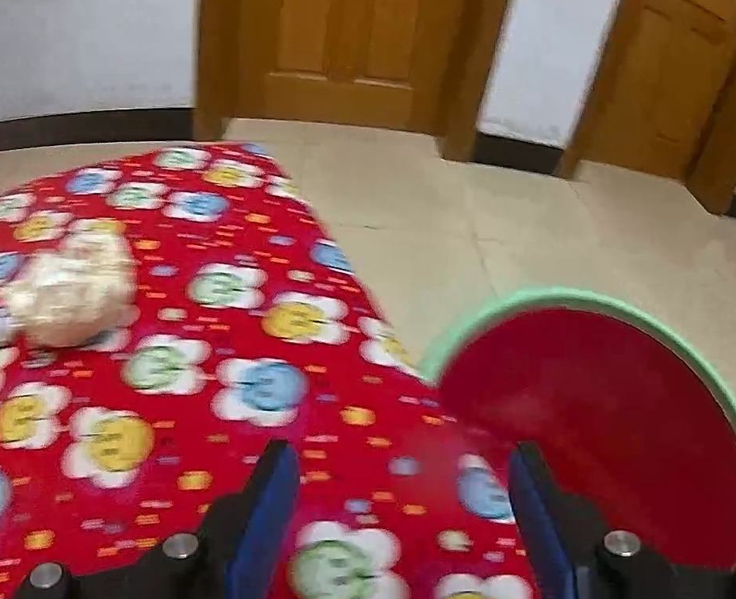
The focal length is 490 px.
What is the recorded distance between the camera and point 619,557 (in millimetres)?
66

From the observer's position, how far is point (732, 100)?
5.385 ft

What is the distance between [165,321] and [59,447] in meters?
0.09

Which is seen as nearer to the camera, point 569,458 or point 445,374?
point 445,374

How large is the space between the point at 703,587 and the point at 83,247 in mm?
253

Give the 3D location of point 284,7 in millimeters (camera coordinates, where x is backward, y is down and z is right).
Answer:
(-1468, -1018, -311)

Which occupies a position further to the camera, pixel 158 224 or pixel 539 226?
pixel 539 226

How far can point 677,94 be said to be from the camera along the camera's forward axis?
171.0cm

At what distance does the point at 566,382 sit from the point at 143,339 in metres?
0.30

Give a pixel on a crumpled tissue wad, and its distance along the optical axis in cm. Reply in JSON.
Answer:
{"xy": [73, 293], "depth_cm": 18.6}

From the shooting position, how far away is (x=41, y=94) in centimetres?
137.4

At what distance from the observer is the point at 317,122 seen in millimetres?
1776

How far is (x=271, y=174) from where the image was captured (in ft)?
1.16

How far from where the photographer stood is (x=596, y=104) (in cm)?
152.9

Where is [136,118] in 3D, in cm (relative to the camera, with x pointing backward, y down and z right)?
(-149.9, -64.0, -82.3)

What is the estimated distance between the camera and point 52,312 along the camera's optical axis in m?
0.18

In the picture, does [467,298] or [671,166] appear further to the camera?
[671,166]

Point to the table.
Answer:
(255,435)

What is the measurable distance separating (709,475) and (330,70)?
172.3 centimetres
